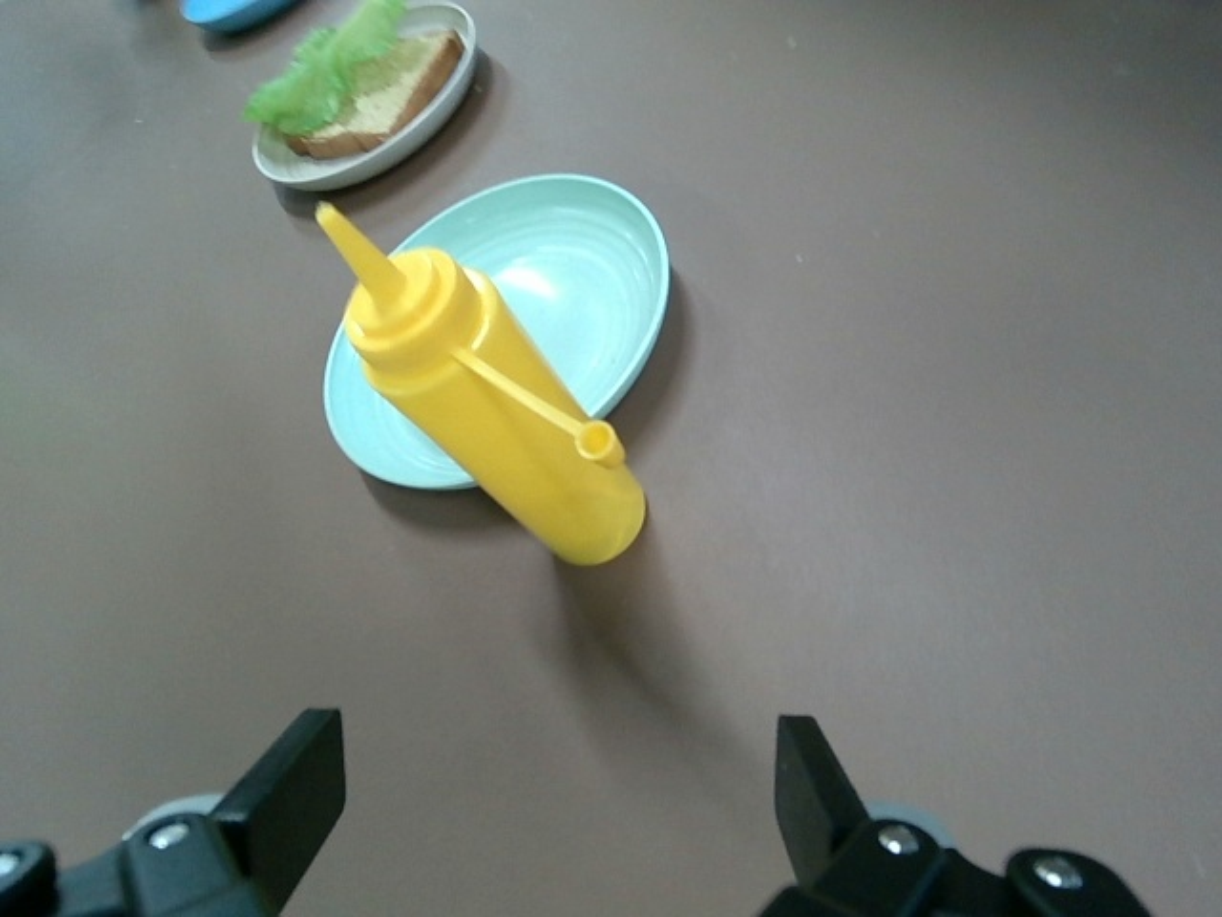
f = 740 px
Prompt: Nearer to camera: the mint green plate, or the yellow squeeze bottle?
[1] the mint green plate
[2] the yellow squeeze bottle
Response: [2]

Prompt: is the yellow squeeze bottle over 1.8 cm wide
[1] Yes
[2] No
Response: [1]

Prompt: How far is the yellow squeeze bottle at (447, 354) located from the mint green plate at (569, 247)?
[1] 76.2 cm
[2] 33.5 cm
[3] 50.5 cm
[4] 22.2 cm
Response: [4]

